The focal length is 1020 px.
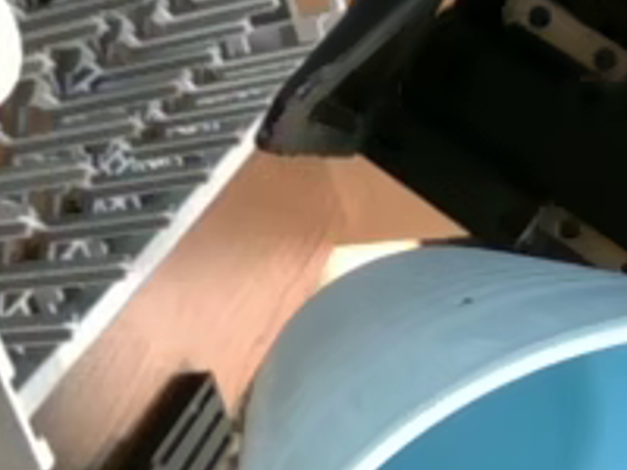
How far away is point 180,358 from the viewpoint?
707 mm

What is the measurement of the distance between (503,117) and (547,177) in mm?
20

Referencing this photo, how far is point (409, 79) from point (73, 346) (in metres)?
0.32

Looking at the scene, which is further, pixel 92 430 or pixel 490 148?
pixel 92 430

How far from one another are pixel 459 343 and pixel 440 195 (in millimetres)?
193

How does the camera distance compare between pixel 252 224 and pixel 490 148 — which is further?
pixel 252 224

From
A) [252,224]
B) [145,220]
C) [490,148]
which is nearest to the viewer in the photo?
[490,148]

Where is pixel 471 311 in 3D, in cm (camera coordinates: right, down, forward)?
(1.5, 0.8, 10.1)

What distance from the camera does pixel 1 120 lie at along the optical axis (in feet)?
1.77

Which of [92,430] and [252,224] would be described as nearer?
[92,430]

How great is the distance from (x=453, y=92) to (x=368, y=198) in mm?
743

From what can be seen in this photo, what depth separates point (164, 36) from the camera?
0.68m

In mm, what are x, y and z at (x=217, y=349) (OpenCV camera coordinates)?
(-73, 86, 757)

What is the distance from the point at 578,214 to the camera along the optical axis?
0.27 m

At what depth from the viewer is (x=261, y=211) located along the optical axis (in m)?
0.85

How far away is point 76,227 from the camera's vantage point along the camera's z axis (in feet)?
1.82

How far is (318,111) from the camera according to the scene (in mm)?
235

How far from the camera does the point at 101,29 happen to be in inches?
23.51

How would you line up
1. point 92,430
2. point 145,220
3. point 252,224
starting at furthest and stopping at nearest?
point 252,224, point 92,430, point 145,220

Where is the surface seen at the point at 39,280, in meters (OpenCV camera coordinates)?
(-0.140, 0.023, 0.507)

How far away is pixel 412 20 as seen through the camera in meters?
0.25

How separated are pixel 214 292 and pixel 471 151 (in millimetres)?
500

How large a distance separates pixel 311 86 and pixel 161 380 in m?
0.49
